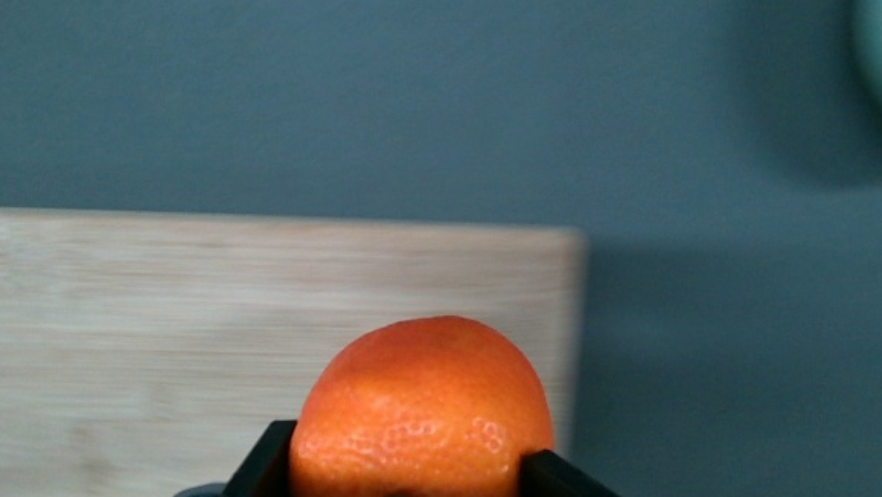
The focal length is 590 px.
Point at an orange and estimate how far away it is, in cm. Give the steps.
Location: (419, 423)
Opposite edges: (295, 431), (516, 481)
Apparent size = sqrt((516 - 295)^2 + (481 - 431)^2) = 227 px
Actual size: about 5.2 cm
Depth = focal length * actual size / apparent size = 590 * 5.2 / 227 = 13.5 cm
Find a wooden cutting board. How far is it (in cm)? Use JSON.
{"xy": [139, 343], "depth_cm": 25.4}
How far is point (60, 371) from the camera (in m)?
0.26
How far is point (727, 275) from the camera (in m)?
0.27
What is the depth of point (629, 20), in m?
0.25
